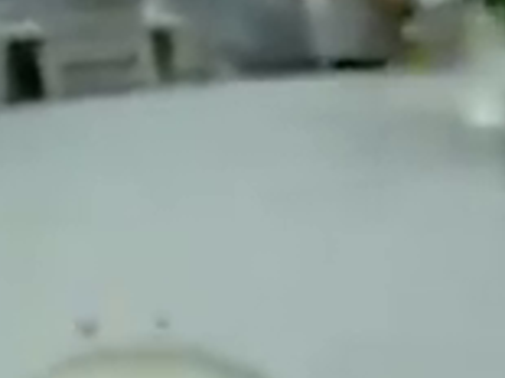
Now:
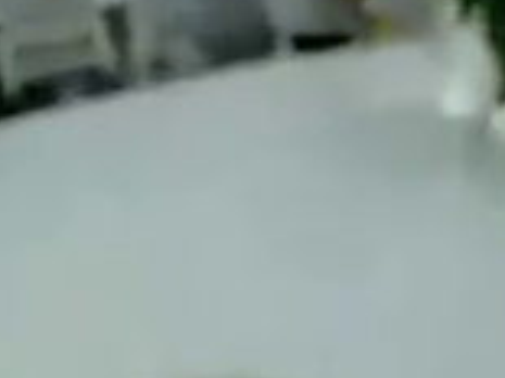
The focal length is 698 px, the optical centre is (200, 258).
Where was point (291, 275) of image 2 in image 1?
[303, 232]
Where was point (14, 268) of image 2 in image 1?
[35, 211]
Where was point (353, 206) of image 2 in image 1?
[371, 186]
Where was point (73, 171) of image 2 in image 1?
[103, 144]
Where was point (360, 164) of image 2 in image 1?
[382, 156]
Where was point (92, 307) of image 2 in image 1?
[106, 243]
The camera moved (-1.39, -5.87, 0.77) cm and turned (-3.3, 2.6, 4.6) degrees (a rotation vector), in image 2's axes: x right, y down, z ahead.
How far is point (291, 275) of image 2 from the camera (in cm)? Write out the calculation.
Same point in image 1: (303, 232)
Lens distortion: small
With the camera's turn undone = (303, 232) rotated by (3.3, -2.6, -4.6) degrees = (267, 185)
Disparity in y = 185 − 275 = -90 px
Pixels from centre = 185 − 258 = -73 px
Depth = (focal length × move down − pixels from centre × move ahead) ÷ disparity = (698 × (-5.87) − (-73) × 0.77) ÷ (-90) = (-4097.26 − (-56.21)) ÷ (-90) = -4041.05 ÷ (-90) = 44.9 cm
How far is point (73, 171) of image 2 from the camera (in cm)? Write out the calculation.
Same point in image 1: (103, 144)
Lens distortion: small
With the camera's turn undone = (103, 144) rotated by (3.3, -2.6, -4.6) degrees = (59, 111)
Disparity in y = 111 − 171 = -60 px
Pixels from centre = 111 − 258 = -147 px
Depth = (focal length × move down − pixels from centre × move ahead) ÷ disparity = (698 × (-5.87) − (-147) × 0.77) ÷ (-60) = (-4097.26 − (-113.19)) ÷ (-60) = -3984.07 ÷ (-60) = 66.4 cm
